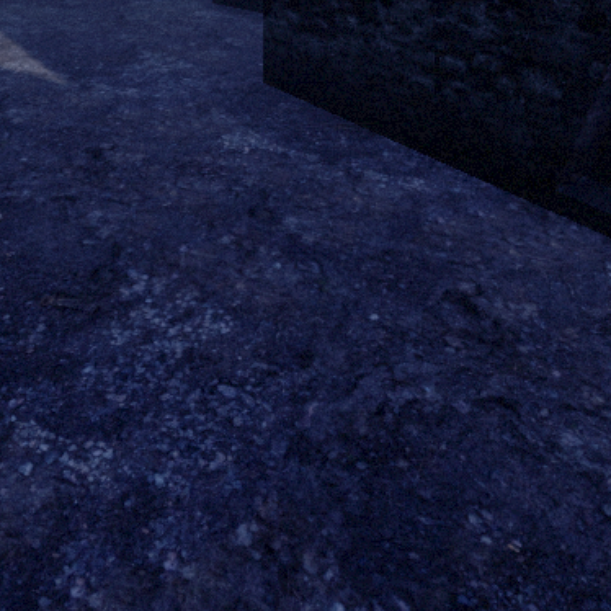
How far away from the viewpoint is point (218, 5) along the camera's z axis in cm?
890

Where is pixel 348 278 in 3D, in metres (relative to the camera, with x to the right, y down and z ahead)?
(0.26, -0.15, 3.39)

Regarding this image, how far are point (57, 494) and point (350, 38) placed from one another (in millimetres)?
4550

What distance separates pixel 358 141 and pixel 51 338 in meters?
3.38

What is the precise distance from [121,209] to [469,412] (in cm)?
280

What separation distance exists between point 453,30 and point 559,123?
1086 mm

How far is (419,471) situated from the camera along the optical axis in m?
2.30

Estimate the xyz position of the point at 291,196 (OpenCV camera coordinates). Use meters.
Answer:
(-0.12, -0.82, 4.17)

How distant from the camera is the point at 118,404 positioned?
8.08 feet

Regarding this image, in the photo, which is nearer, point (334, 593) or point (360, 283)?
point (334, 593)

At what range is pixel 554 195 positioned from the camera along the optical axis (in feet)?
13.6

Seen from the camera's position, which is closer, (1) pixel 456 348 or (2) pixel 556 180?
(1) pixel 456 348

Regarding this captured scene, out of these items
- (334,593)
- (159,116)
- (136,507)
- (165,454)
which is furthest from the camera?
(159,116)

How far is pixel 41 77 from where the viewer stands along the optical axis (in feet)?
19.6

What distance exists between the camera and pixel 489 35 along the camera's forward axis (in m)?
4.08

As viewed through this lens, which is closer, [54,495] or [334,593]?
[334,593]

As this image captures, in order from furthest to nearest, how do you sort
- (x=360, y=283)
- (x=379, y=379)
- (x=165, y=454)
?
(x=360, y=283) > (x=379, y=379) > (x=165, y=454)

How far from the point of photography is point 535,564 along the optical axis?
6.59 ft

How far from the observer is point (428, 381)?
8.97 feet

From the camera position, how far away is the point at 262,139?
4.97 meters

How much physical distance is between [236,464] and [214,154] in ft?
10.5

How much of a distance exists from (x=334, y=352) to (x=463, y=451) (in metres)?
0.84

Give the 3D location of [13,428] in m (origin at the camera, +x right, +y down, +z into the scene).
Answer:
(-1.37, 0.58, 2.30)
